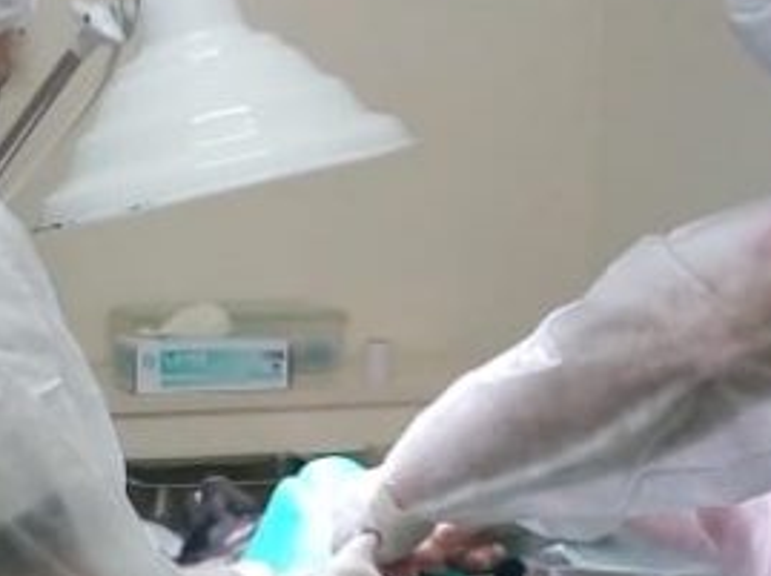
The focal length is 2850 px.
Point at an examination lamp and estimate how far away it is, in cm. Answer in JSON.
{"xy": [182, 96], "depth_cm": 205.8}
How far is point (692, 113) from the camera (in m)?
3.523
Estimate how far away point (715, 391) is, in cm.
195.8
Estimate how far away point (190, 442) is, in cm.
343.7
